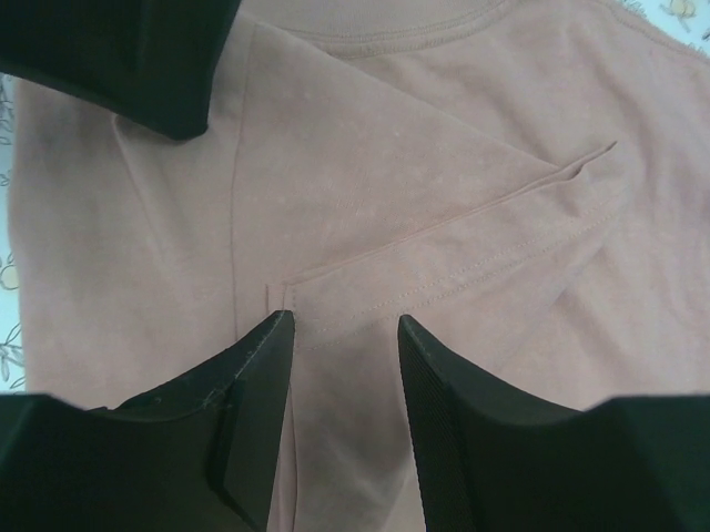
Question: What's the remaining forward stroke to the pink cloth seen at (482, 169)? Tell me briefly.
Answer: Around 7.0 cm forward.

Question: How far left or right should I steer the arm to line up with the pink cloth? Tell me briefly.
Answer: Estimate: 5.9 cm to the right.

